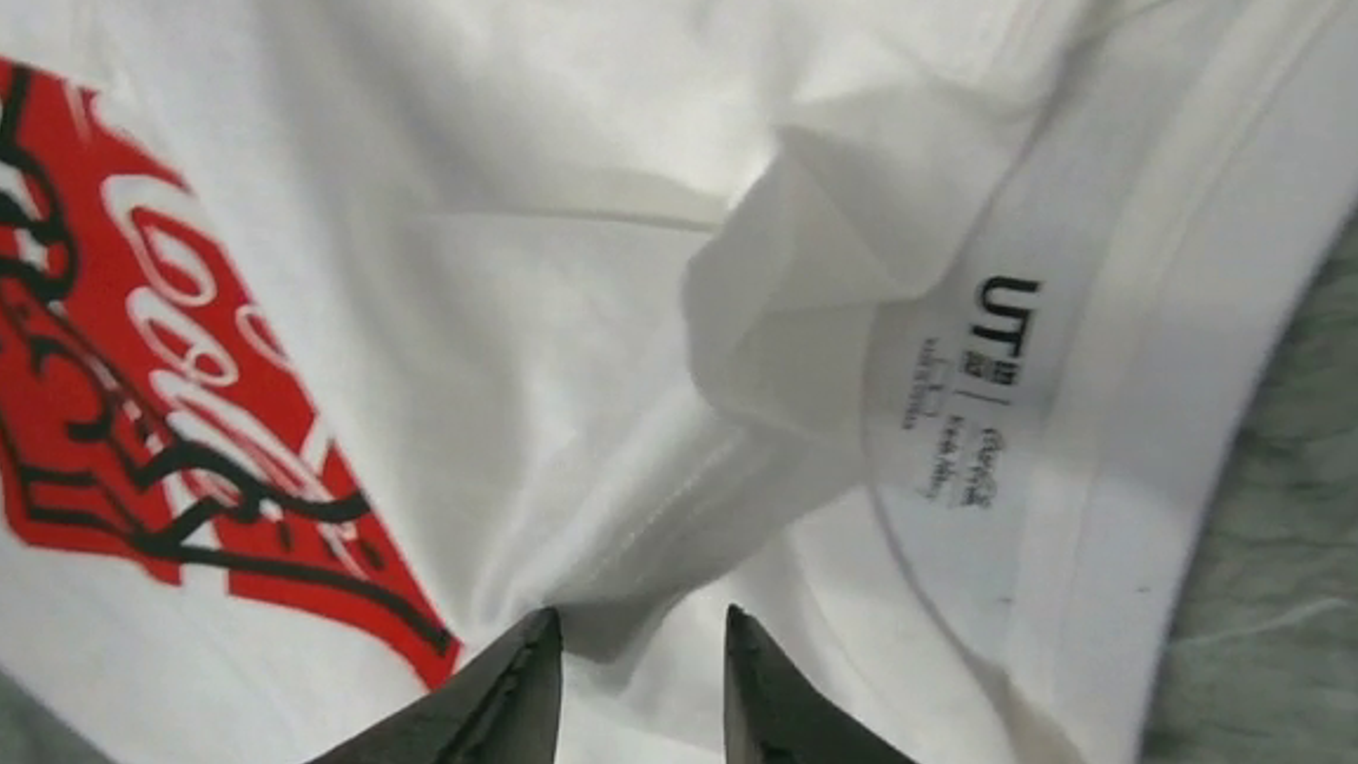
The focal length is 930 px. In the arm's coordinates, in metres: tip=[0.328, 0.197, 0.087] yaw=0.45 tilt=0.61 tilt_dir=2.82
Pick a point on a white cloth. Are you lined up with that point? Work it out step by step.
White cloth: at (592, 239)
Going straight down, the gripper lands at: (661, 611)
Gap right in the picture ≈ -0.033 m
Gap up in the picture ≈ 0.053 m
Picture right, in the arm's axes = (cos(yaw), sin(yaw)) = (cos(0.45), sin(0.45)) = (0.900, 0.435)
Picture up, in the arm's axes = (-sin(yaw), cos(yaw)) = (-0.435, 0.900)
Move = gap right · picture right + gap up · picture up = -0.033 · (0.900, 0.435) + 0.053 · (-0.435, 0.900) = (-0.053, 0.033) m
Target = tip + move = (0.328, 0.197) + (-0.053, 0.033) = (0.275, 0.230) m
Distance to move = √((-0.053)² + 0.033²) = 0.062 m
Lined up (within 0.02 m)? 0.062 ≥ 0.02, so no
